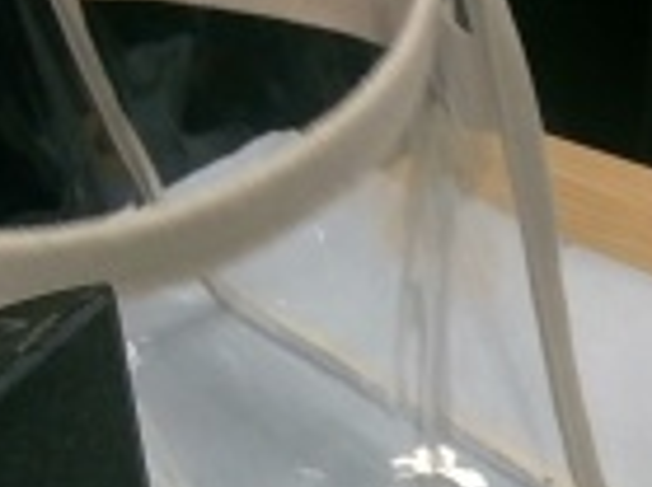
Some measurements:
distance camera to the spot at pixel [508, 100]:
238 mm.
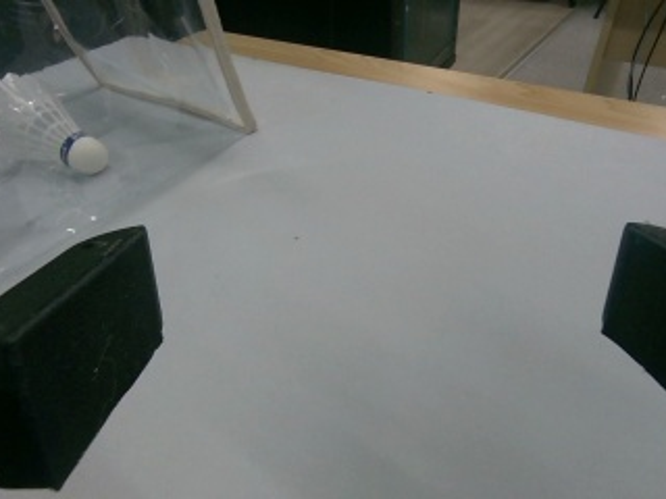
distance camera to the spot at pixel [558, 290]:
212 mm.
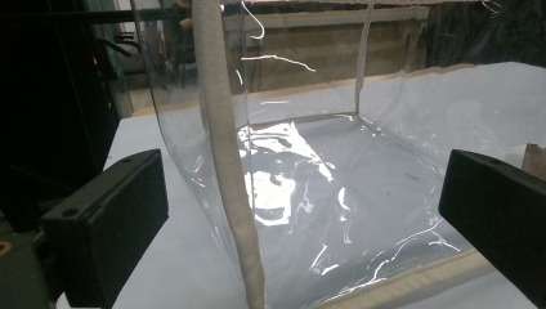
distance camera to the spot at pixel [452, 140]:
311 mm.
